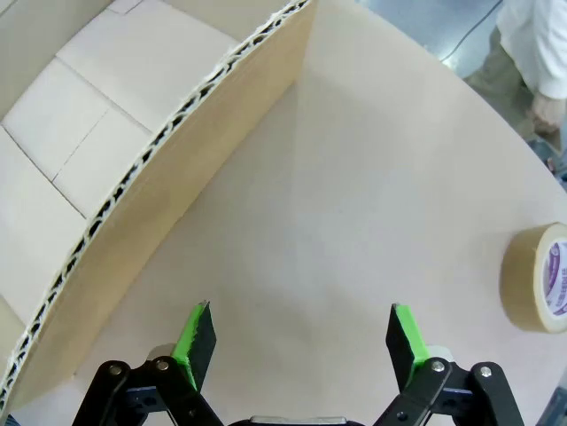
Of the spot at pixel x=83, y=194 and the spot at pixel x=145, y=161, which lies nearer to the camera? the spot at pixel x=145, y=161
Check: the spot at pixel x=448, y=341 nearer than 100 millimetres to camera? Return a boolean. false
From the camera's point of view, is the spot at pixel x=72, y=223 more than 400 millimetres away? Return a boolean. false
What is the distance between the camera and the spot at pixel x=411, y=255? 266 millimetres
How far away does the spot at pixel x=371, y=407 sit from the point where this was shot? 240 millimetres
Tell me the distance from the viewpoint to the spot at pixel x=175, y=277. 242 millimetres
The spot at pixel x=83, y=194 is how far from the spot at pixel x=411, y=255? 293 millimetres
